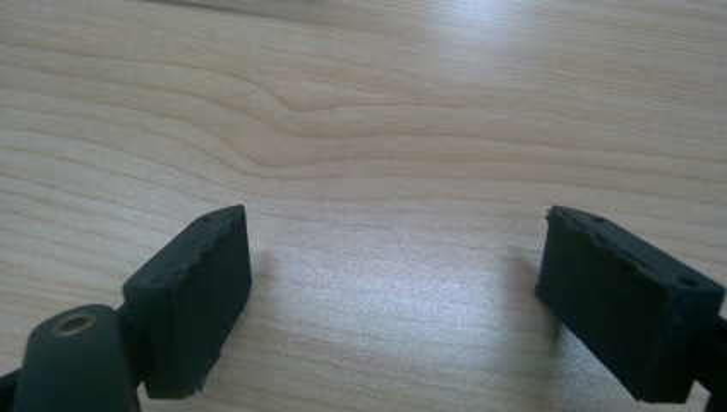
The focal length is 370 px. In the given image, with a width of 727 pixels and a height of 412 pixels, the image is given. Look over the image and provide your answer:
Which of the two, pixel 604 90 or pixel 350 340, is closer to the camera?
pixel 350 340

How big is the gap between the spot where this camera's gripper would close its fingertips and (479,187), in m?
0.031

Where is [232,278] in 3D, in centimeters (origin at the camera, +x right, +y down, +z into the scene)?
(-2.8, 1.6, 8.1)

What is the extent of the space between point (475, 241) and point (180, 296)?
0.260 ft

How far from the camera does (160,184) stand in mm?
118

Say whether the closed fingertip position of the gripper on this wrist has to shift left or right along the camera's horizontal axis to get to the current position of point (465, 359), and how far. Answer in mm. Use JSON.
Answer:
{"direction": "right", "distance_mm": 17}

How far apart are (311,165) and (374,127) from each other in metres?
0.026

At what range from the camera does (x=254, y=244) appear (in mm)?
109

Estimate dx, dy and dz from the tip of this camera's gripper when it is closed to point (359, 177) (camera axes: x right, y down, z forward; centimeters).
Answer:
(-1.0, -1.5, 0.7)

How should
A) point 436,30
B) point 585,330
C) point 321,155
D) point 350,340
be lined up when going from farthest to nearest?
point 436,30 > point 321,155 > point 350,340 > point 585,330

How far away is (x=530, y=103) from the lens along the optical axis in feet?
0.440

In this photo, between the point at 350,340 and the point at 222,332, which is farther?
the point at 350,340

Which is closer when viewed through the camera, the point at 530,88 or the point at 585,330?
the point at 585,330

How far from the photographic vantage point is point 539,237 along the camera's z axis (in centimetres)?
11.0

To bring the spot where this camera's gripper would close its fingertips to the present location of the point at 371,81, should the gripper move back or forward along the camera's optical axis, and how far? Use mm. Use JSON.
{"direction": "forward", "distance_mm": 27}

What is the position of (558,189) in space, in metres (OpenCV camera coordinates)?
(0.062, -0.005, 0.117)

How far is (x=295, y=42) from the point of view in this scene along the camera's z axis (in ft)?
0.492

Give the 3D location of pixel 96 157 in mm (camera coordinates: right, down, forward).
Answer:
(-89, -16, 123)

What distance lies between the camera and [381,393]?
9.1 cm

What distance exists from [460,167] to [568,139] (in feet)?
0.131

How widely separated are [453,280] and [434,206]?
0.023 metres

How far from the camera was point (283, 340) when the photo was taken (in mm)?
96

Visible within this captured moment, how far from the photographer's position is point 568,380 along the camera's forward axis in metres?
0.092

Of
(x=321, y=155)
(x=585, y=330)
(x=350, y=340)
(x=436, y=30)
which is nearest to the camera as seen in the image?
(x=585, y=330)

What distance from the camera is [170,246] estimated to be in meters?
0.071

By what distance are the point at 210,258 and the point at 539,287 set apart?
84 mm
